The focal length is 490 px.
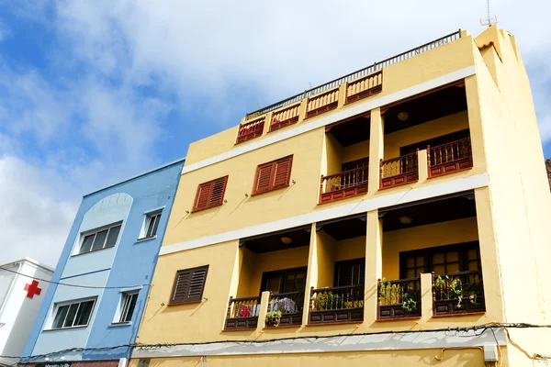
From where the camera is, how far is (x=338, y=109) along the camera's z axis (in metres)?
15.9

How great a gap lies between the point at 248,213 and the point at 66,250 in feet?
34.7

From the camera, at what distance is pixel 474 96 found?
12.8m

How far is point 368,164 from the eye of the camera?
14367mm

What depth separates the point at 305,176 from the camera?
1539 cm

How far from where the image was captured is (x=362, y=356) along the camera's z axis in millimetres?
11094

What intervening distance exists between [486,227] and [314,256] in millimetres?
4625

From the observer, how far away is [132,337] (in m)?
16.5

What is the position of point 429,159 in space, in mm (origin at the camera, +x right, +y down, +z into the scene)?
(4028, -637, 12930)

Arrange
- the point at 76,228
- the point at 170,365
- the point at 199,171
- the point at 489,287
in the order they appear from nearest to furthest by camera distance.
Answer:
the point at 489,287
the point at 170,365
the point at 199,171
the point at 76,228

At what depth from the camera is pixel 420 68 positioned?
14516mm

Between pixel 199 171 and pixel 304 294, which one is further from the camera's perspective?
pixel 199 171

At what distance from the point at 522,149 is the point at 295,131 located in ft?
23.6

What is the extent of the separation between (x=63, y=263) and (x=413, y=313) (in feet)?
53.3

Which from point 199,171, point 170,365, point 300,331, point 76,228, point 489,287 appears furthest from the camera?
point 76,228

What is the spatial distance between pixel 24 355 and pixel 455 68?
1900 cm

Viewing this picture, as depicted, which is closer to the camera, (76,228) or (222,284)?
(222,284)

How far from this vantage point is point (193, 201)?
60.2 ft

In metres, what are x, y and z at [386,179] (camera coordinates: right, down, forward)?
(3.00, -0.11, 13.37)

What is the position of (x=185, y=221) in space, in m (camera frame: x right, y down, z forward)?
(-3.30, 1.39, 18.02)

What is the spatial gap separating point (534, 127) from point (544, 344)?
9233 mm

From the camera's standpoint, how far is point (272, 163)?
16.8 m

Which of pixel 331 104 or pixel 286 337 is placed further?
pixel 331 104
